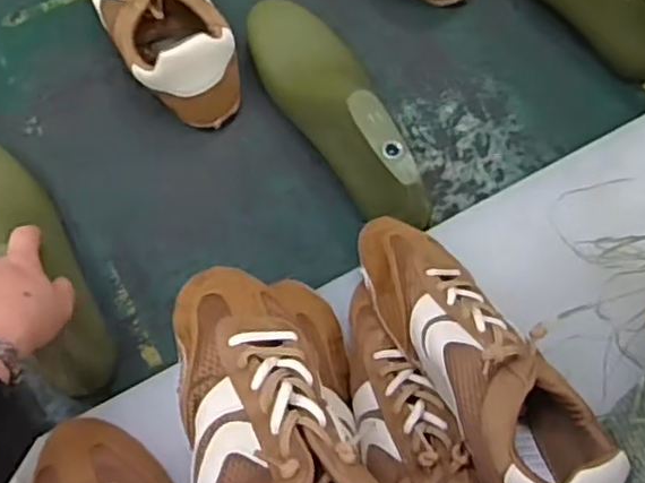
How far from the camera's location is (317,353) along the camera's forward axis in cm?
52.7

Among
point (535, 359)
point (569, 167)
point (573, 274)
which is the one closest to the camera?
point (535, 359)

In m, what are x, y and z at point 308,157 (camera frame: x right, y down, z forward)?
(-0.013, -0.078, 0.698)

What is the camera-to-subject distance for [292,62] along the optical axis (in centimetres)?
70.4

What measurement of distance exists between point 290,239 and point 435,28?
0.28 metres

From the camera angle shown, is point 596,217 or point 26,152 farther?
point 26,152

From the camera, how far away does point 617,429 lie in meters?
0.49

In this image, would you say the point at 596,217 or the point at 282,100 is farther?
the point at 282,100

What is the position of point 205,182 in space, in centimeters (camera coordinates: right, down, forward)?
(-10.9, -5.5, 70.2)

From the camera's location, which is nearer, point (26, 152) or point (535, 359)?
point (535, 359)

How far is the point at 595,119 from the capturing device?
71.2 cm

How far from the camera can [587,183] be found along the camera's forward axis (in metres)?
0.65

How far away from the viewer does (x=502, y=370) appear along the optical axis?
1.492 ft

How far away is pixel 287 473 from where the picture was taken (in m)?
0.35

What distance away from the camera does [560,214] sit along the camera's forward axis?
619 mm

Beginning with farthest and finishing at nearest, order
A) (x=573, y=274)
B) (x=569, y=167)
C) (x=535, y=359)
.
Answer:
(x=569, y=167)
(x=573, y=274)
(x=535, y=359)

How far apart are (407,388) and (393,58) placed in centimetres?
38.4

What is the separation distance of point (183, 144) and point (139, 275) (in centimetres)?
13.8

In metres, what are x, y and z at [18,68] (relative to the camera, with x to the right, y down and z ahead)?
(-0.296, -0.168, 0.746)

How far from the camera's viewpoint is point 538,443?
0.51 metres

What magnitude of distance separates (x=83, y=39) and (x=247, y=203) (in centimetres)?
24.8

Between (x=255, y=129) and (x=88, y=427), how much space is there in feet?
1.05

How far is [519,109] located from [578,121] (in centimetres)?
5.8
